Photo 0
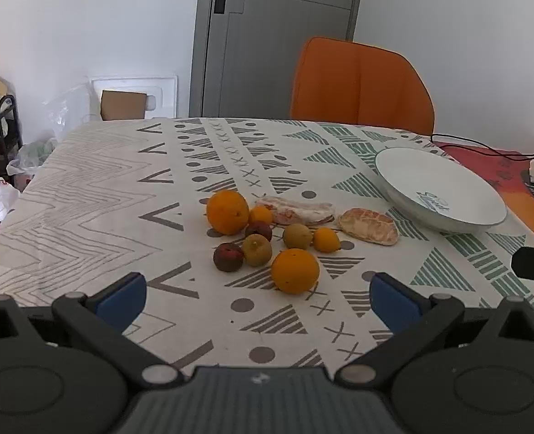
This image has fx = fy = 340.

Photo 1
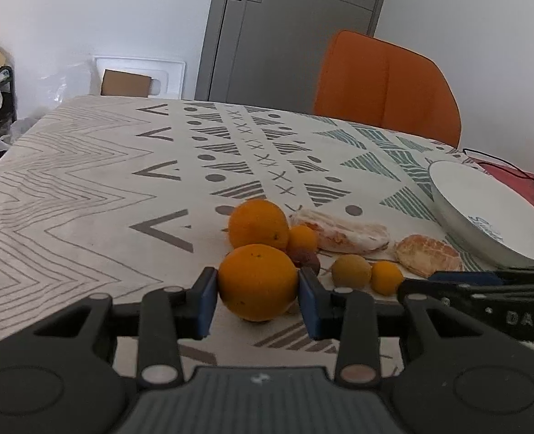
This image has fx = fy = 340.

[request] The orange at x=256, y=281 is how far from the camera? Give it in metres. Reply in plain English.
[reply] The orange at x=256, y=281 appears at a camera distance of 0.139 m.
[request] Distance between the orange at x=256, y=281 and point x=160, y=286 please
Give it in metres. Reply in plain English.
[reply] The orange at x=256, y=281 and point x=160, y=286 sit about 0.083 m from each other.
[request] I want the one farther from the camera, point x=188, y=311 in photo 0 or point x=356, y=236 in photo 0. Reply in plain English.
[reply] Of point x=188, y=311 in photo 0 and point x=356, y=236 in photo 0, the more remote from the camera is point x=356, y=236 in photo 0.
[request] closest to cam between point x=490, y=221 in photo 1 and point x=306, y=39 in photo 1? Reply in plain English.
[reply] Depth-wise, of point x=490, y=221 in photo 1 and point x=306, y=39 in photo 1, the nearer is point x=490, y=221 in photo 1.
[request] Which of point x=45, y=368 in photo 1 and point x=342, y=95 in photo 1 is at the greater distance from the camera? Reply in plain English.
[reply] When point x=45, y=368 in photo 1 and point x=342, y=95 in photo 1 are compared by camera distance, the farther is point x=342, y=95 in photo 1.
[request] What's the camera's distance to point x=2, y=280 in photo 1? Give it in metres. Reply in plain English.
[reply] The distance from the camera to point x=2, y=280 in photo 1 comes out to 0.157 m.
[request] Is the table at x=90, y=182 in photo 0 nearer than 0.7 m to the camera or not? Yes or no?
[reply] yes
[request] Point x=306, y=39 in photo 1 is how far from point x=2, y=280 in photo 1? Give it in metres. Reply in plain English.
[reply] The segment joining point x=2, y=280 in photo 1 and point x=306, y=39 in photo 1 has a length of 1.726 m.
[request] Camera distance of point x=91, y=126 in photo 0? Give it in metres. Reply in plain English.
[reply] The camera is separated from point x=91, y=126 in photo 0 by 0.514 m.
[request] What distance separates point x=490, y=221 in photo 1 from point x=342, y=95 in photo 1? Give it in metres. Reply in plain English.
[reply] The real-world distance between point x=490, y=221 in photo 1 and point x=342, y=95 in photo 1 is approximately 0.474 m.
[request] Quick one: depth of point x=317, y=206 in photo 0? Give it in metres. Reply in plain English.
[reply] Judging by eye, point x=317, y=206 in photo 0 is 0.367 m from the camera.
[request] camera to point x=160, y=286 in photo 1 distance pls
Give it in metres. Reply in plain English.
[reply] Point x=160, y=286 in photo 1 is at a depth of 0.195 m.
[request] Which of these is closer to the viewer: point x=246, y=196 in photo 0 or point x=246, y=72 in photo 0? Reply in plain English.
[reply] Of the two, point x=246, y=196 in photo 0 and point x=246, y=72 in photo 0, the one nearest the camera is point x=246, y=196 in photo 0.
